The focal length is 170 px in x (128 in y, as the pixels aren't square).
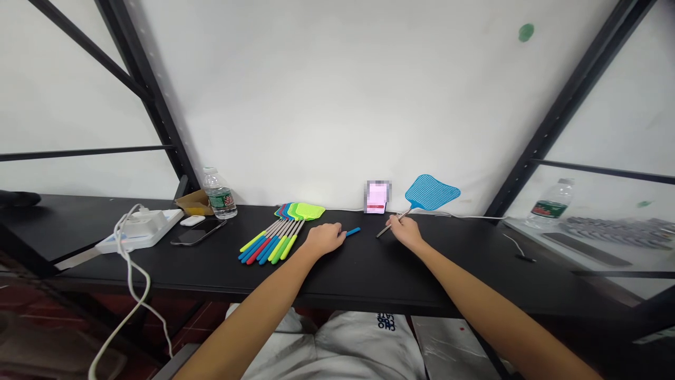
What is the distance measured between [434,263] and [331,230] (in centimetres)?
22.9

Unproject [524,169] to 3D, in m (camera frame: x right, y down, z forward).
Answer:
(0.581, -0.090, 0.532)

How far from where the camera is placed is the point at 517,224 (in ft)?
2.03

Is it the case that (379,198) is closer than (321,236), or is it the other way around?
(321,236)

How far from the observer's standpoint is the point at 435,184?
1.271 feet

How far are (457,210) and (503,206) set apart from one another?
147mm

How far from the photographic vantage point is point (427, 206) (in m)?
0.40

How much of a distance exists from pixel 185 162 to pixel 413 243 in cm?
77.4

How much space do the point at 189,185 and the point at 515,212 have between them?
1205mm

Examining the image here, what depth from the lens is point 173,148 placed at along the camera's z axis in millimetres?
542

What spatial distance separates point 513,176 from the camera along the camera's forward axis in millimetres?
556

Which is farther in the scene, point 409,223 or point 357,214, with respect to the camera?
point 357,214

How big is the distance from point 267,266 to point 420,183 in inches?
16.94

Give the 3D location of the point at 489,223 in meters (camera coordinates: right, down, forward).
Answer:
(0.554, 0.164, 0.625)

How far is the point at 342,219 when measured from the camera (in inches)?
22.91

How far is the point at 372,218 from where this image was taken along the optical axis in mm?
616

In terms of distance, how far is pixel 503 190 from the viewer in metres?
0.58

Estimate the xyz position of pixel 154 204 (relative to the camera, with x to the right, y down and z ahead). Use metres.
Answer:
(-0.736, 0.071, 0.664)

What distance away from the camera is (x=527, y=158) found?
1.689 ft

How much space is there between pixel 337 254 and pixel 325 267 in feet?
0.16

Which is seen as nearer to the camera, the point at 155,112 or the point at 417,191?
the point at 417,191
